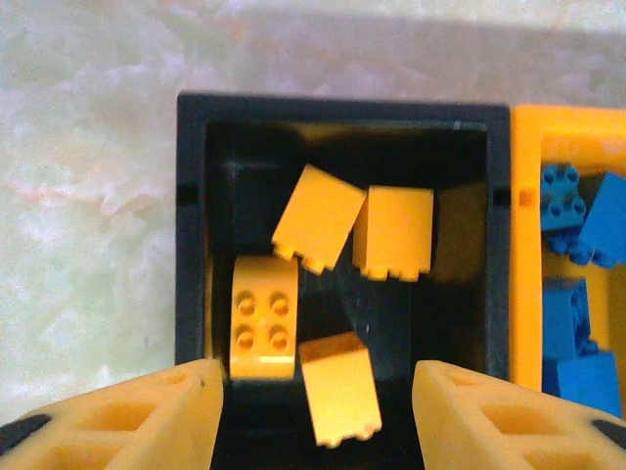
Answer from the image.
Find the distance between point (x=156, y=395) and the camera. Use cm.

Close to 7.1 centimeters.

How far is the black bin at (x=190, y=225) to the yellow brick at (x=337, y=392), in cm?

Around 10.5 centimeters.

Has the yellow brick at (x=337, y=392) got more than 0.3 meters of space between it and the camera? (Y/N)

N

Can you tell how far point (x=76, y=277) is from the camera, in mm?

That's 199 millimeters.

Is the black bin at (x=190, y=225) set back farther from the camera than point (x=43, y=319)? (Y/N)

N

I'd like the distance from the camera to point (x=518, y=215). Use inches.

Roughly 5.5 inches.

